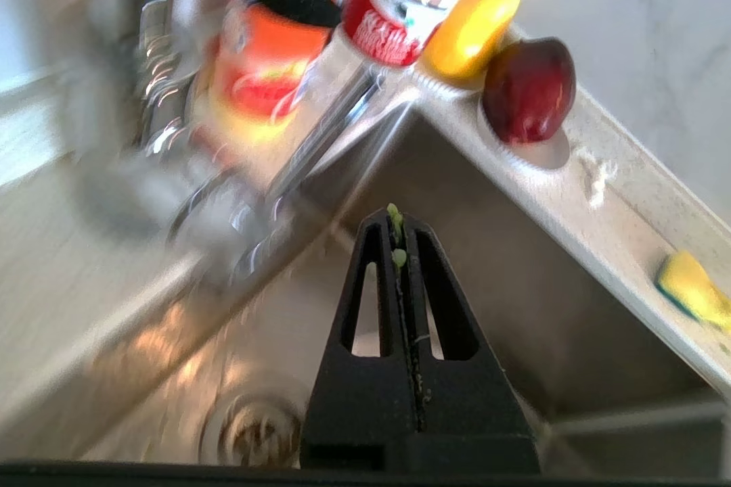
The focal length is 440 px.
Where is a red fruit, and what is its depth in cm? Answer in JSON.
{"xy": [528, 92], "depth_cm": 38.6}
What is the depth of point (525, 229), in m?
0.440
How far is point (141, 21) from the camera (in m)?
0.165
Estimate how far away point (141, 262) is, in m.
0.239
